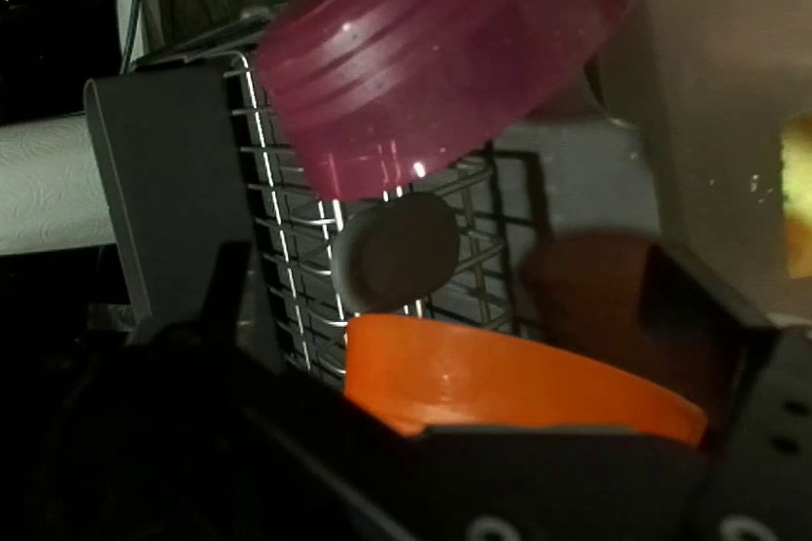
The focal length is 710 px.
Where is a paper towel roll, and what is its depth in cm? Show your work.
Location: (16, 172)
Endpoints: (11, 126), (31, 252)
Size in pixels = sqrt((31 - 11)**2 + (252 - 126)**2) = 128 px
Physical size ~ 13.1 cm
Distance from the camera = focal length * physical size / size in pixels = 710 * 13.1 / 128 = 72.7 cm
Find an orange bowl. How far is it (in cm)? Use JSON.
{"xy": [435, 372], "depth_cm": 21.6}
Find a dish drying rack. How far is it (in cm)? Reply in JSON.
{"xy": [300, 221], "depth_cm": 53.9}
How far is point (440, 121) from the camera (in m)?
0.183
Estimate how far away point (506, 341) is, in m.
0.207
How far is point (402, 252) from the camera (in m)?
0.259
